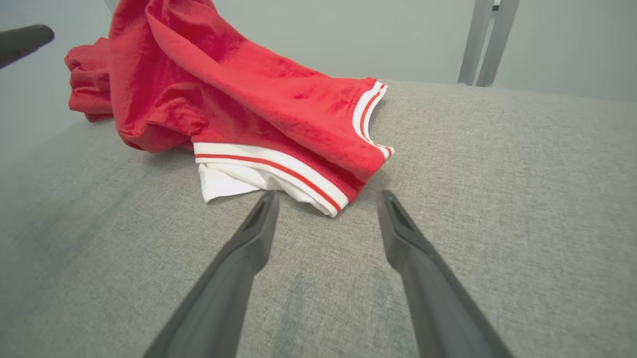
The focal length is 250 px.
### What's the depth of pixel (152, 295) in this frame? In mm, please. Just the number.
150

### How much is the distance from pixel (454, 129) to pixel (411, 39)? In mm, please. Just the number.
449

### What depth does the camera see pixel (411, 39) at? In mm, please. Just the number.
562

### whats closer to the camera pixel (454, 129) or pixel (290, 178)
pixel (290, 178)

